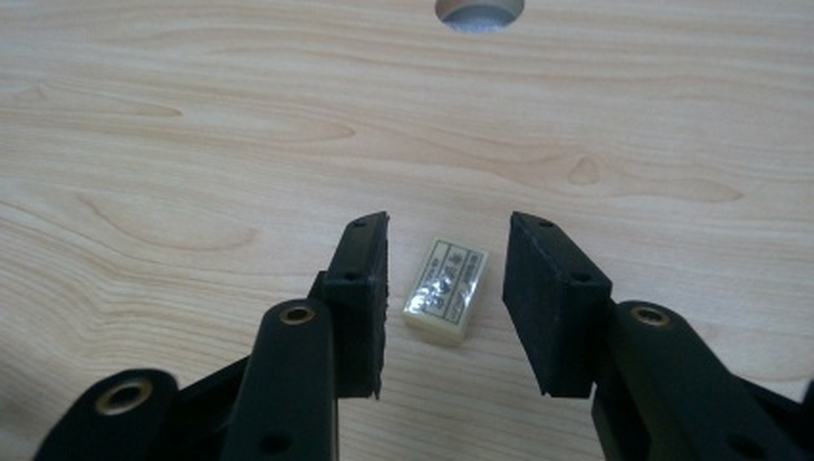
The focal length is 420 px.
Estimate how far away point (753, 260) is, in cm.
14.9
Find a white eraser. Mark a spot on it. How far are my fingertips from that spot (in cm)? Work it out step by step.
Where the fingertips would meet: pixel (439, 254), depth: about 11.2 cm
White eraser: pixel (442, 294), depth: about 14.3 cm
Ahead = object depth - fingertip depth = 14.3 - 11.2 = 3.1 cm
Right of the fingertips: about 0.4 cm
Down from the fingertips: about 1.6 cm
Total distance = sqrt(ahead^2 + right^2 + down^2) = sqrt(3.1^2 + 0.4^2 + 1.6^2) = 3.5 cm
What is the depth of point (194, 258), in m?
0.18
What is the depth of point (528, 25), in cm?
22.2
